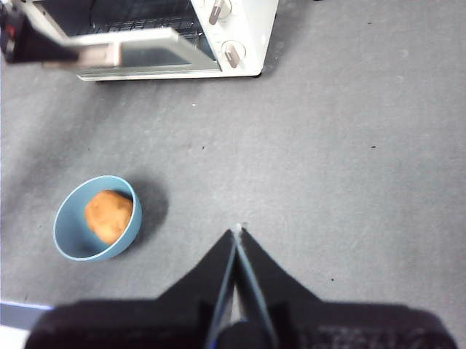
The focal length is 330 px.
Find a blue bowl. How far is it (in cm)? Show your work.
Position in the image: (76, 243)
Edge pixels: (55, 218), (141, 218)
Size in the image = 141 − 55 = 86 px
True size ≈ 12.1 cm
Distance = focal length × true size / size in the image = 330 × 12.1 / 86 = 46.4 cm
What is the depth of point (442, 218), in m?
0.377
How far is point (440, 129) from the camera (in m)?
0.429
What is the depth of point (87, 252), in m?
0.451
